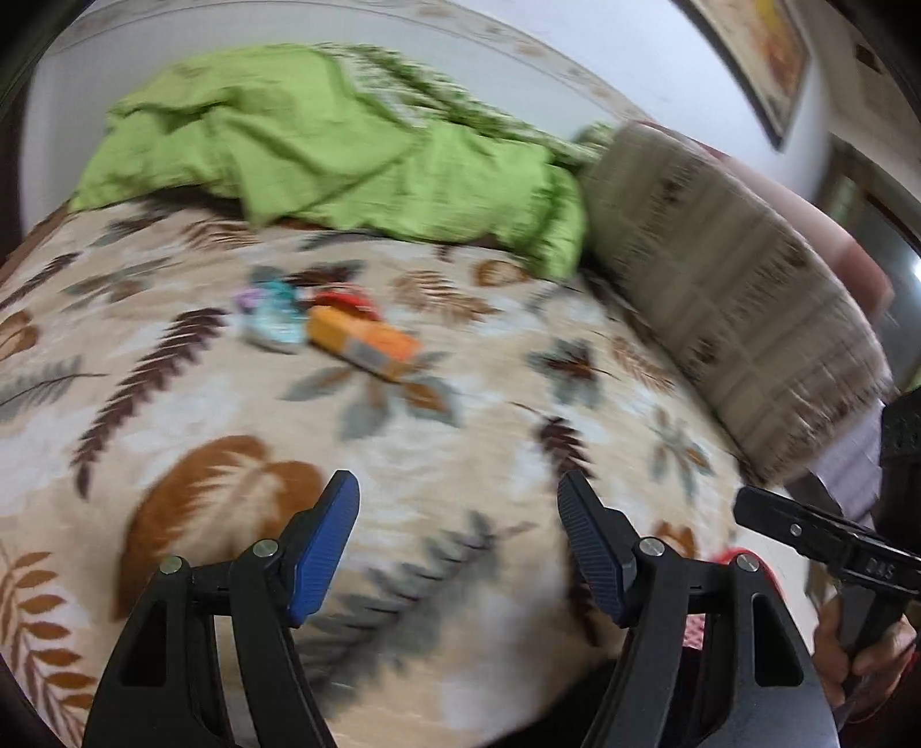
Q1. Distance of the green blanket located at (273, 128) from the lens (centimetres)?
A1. 38 cm

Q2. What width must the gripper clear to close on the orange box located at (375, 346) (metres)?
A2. 0.04 m

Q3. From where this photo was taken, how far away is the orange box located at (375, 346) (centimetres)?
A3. 31 cm

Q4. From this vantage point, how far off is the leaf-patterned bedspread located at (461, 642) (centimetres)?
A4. 17 cm

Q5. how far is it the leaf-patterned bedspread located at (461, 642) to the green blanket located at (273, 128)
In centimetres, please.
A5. 65 cm

